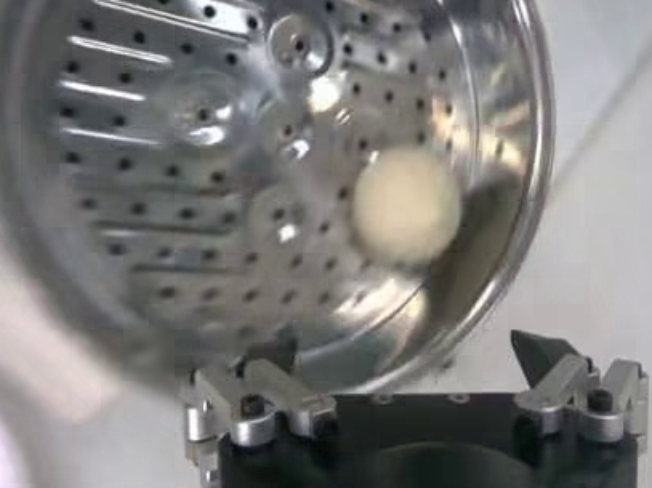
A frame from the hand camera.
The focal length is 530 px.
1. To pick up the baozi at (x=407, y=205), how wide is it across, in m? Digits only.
0.071
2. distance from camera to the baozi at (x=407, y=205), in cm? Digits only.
32.6
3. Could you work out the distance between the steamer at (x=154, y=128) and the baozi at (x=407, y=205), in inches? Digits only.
5.9
